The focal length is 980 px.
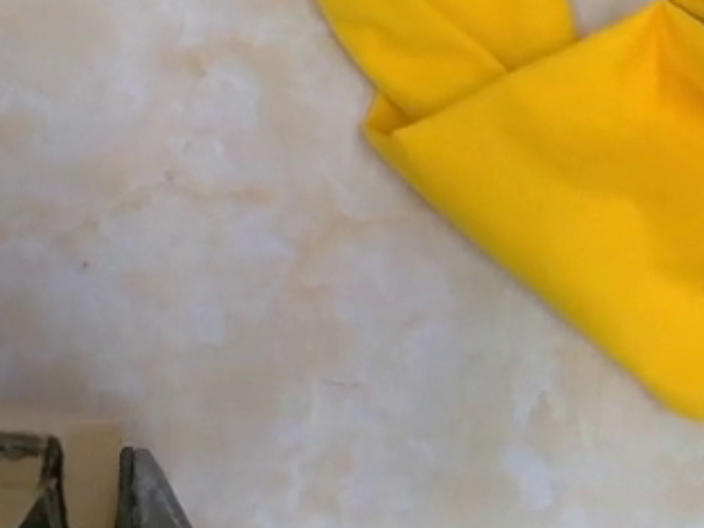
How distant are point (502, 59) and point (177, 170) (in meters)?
0.125

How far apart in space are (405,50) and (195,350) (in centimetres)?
13.3

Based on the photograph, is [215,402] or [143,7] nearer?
[215,402]

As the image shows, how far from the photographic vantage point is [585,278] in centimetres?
35.6

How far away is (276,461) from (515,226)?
117 mm

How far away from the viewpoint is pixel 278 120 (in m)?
0.380

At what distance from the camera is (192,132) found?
37.4 centimetres

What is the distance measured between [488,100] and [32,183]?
0.550 feet

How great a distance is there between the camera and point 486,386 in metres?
0.372

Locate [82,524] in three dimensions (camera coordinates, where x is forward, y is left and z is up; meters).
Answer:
(0.104, 0.030, -0.029)

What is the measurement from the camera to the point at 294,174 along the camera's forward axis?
1.236 feet

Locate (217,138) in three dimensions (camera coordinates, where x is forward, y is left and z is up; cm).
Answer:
(37.5, 5.2, 4.8)

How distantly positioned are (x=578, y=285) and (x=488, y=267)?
0.036 metres

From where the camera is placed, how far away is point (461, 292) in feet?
1.238

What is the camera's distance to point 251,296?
36.5 centimetres

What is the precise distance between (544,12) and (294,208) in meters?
0.116

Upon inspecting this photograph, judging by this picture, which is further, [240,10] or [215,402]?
[240,10]

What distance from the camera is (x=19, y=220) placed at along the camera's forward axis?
0.357 metres

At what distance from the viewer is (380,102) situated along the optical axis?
1.262ft

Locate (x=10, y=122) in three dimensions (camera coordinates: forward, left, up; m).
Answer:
(0.364, 0.131, 0.055)
